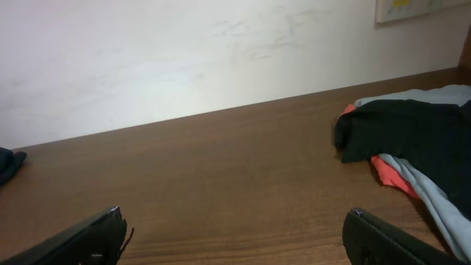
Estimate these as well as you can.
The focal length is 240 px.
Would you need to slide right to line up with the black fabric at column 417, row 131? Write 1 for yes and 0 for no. 1
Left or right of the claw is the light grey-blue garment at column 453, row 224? Right
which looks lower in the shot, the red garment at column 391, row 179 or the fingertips The fingertips
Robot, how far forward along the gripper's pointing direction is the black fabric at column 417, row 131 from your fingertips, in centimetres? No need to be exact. Approximately 24 centimetres
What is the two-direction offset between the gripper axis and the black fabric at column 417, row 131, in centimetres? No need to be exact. 26 centimetres right and 7 centimetres down
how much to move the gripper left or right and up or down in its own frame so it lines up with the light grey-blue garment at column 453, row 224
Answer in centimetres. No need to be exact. 21 centimetres right and 11 centimetres down
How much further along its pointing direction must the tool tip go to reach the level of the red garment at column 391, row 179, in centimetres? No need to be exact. Approximately 18 centimetres
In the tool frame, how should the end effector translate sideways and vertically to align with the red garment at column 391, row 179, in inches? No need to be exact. 8 inches right and 4 inches down
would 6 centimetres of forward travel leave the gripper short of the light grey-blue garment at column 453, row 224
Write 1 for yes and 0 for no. 1
